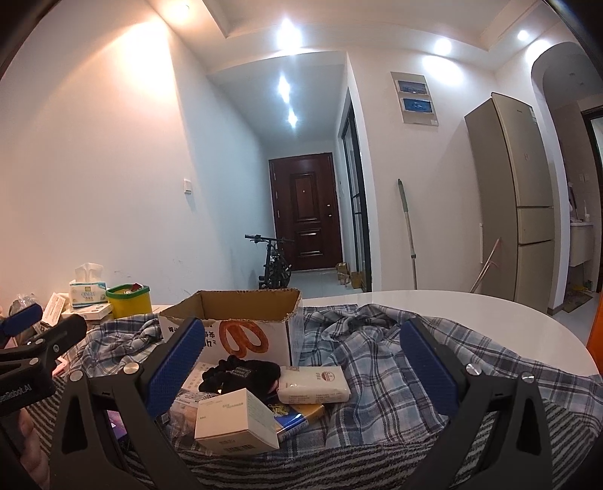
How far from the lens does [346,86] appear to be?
5.830ft

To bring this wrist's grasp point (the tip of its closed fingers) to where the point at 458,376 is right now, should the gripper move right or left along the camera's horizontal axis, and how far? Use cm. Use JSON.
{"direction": "right", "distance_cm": 5.0}

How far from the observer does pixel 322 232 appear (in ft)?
13.982

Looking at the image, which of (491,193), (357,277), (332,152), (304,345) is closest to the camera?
(304,345)

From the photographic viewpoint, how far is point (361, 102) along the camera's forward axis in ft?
4.735

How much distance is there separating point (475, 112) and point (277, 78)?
184.4 centimetres

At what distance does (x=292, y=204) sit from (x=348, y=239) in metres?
1.288

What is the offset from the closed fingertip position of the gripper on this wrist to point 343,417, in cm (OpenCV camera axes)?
(4.1, 12.4, 5.1)

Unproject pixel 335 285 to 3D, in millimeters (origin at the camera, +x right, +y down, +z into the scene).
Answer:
(503, 480, 3281)

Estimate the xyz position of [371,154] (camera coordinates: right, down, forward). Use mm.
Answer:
(504, -692, 1493)

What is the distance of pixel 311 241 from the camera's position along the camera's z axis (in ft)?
14.087

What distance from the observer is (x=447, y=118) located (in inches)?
54.28

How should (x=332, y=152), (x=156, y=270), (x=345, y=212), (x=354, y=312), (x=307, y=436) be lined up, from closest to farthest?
(x=307, y=436)
(x=354, y=312)
(x=156, y=270)
(x=345, y=212)
(x=332, y=152)

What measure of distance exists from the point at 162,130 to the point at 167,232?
2.029 feet

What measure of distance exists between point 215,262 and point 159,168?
892 millimetres

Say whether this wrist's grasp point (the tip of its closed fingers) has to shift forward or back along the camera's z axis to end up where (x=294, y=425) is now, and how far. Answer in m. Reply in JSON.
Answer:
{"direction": "forward", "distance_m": 0.049}

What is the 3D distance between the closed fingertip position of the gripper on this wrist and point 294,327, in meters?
0.175

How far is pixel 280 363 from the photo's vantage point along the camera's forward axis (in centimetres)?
27.0

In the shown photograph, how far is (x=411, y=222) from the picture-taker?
151.8cm

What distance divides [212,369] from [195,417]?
0.079m

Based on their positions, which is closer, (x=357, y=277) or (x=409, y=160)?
(x=409, y=160)

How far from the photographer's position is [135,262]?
0.876 metres

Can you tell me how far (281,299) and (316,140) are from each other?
4249 millimetres

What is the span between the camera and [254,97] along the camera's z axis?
217.6cm

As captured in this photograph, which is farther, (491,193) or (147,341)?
(491,193)

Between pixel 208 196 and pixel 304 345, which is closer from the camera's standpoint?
pixel 304 345

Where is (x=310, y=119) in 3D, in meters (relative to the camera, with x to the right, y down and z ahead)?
(0.146, -1.959, 3.033)
